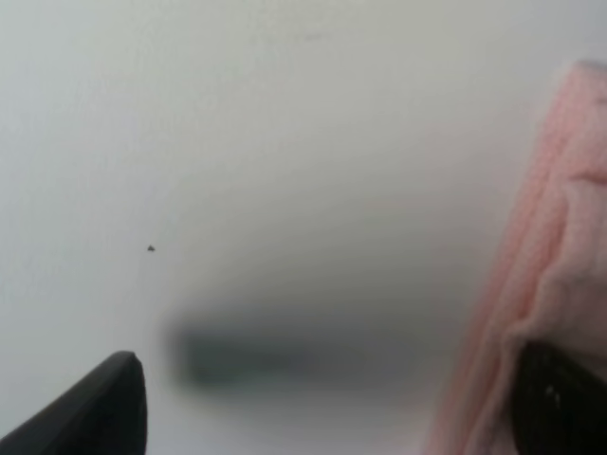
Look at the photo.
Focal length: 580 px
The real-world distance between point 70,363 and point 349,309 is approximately 3 in.
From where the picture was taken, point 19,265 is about 5 in away.
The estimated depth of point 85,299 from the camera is 5 in.
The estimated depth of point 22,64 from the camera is 4 in.
